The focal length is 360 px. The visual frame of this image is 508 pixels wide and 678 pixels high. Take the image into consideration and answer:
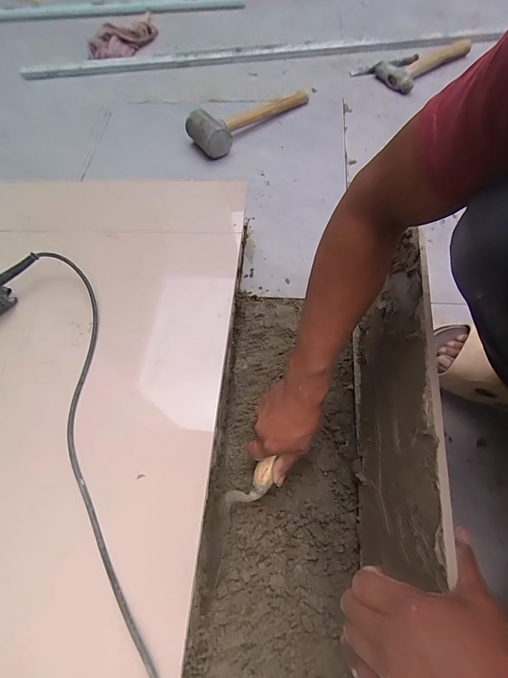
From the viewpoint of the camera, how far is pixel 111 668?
35.5cm

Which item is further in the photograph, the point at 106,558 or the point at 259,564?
the point at 259,564

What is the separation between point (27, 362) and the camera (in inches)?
19.89

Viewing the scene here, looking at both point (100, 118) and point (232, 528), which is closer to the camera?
point (232, 528)

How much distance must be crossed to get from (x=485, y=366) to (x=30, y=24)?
3.832 feet

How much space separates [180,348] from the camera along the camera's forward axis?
0.507 meters

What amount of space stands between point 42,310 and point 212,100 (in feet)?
2.223

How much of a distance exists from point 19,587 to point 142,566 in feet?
0.422

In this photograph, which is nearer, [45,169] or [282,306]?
[282,306]

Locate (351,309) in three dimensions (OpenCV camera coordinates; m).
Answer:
(0.109, -0.033, 0.406)

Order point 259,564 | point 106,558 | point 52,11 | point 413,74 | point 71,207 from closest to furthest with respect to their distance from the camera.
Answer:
point 106,558, point 259,564, point 71,207, point 52,11, point 413,74

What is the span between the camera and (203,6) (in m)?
0.820

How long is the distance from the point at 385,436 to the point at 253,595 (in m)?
0.257

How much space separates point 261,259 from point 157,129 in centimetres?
48.5

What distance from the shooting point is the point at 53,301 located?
55.2cm

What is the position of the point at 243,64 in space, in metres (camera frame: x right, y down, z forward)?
(-0.028, -0.716, 0.952)

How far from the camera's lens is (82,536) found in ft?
1.322

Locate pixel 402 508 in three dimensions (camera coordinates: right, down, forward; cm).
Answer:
(15.0, 17.1, 36.8)

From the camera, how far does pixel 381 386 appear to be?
472mm

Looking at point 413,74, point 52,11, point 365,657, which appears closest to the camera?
point 365,657

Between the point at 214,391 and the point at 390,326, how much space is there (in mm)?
244

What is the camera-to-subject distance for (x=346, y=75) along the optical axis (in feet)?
3.299

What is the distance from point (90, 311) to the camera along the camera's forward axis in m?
0.542
